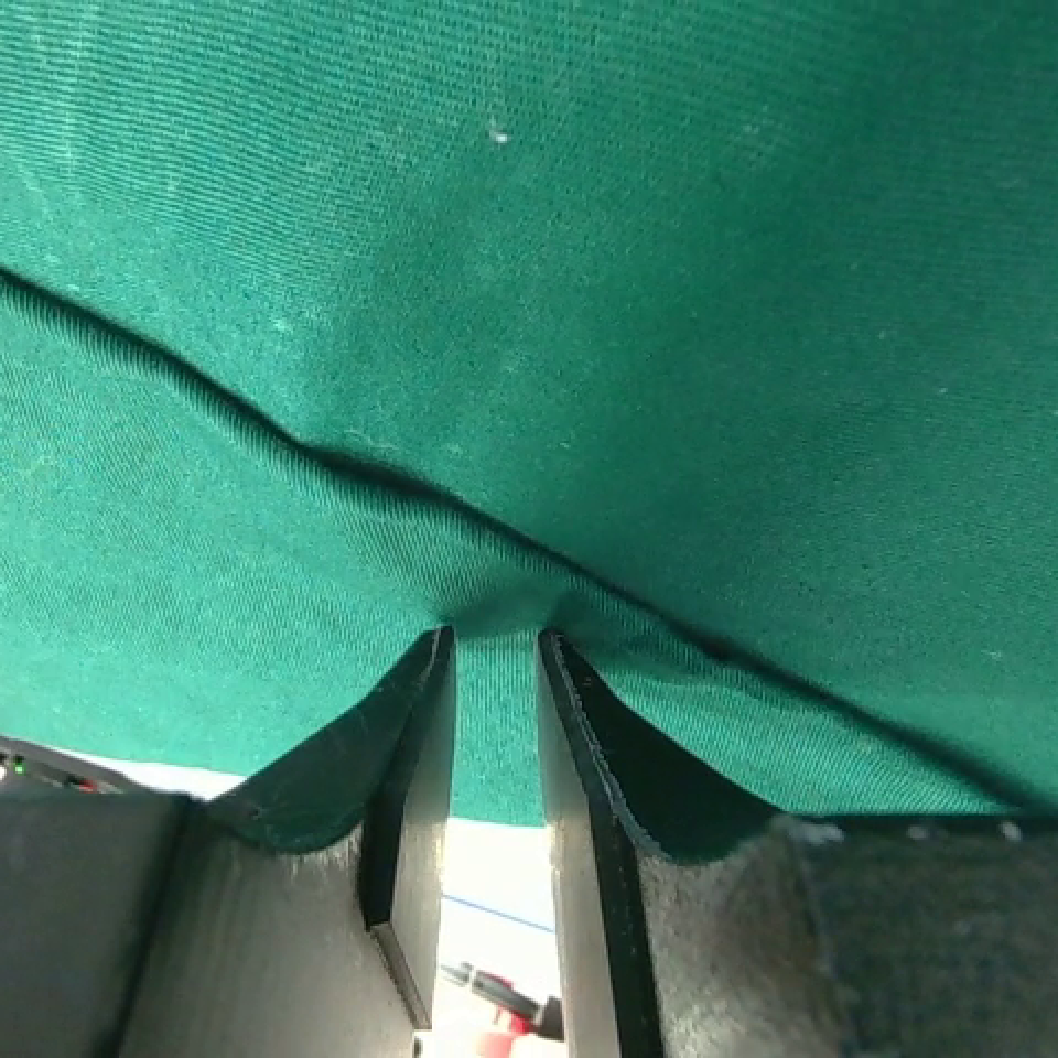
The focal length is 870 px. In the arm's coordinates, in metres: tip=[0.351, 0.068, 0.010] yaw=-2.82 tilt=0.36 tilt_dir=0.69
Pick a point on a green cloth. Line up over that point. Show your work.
Green cloth: at (243, 342)
Spot straight below the gripper: (494, 647)
Gap right in the picture ≈ -0.029 m
Gap up in the picture ≈ 0.064 m
Picture right, in the arm's axes = (cos(yaw), sin(yaw)) = (cos(-2.82), sin(-2.82)) = (-0.949, -0.316)
Picture up, in the arm's axes = (-sin(yaw), cos(yaw)) = (0.316, -0.949)
Move = gap right × picture right + gap up × picture up = -0.029 × (-0.949, -0.316) + 0.064 × (0.316, -0.949) = (0.048, -0.052) m
Target = tip + move = (0.351, 0.068) + (0.048, -0.052) = (0.399, 0.016) m
Distance to move = √(0.048² + (-0.052)²) = 0.071 m
Lined up before the move (within 0.02 m)? 0.071 ≥ 0.02, so no
